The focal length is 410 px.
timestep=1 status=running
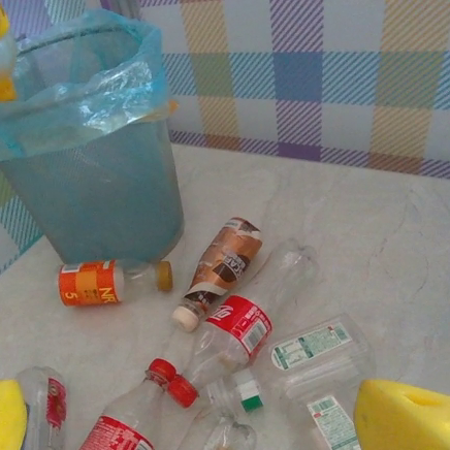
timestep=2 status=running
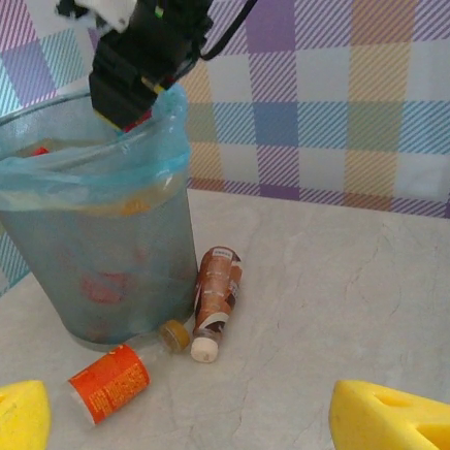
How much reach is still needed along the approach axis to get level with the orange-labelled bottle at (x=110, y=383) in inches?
10.3 inches ahead.
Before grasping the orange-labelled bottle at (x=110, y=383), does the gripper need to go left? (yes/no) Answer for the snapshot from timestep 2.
yes
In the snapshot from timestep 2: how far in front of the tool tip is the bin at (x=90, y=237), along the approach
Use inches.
12.1 inches more.
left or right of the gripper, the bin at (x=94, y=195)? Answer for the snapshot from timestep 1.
Left.
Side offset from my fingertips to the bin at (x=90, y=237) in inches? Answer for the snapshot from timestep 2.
It comes to 3.8 inches left.
